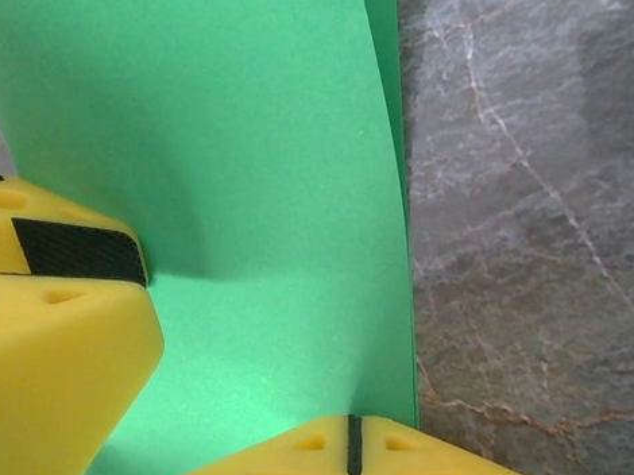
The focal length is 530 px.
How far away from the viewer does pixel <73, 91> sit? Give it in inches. Depth: 4.3in.
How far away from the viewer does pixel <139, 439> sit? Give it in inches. Depth: 5.2in.
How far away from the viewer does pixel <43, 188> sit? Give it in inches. Depth: 4.9in.
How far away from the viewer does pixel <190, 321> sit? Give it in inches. Depth: 4.3in.
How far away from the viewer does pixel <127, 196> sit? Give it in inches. Depth: 4.3in.
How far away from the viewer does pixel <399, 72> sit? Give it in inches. Depth: 2.9in.
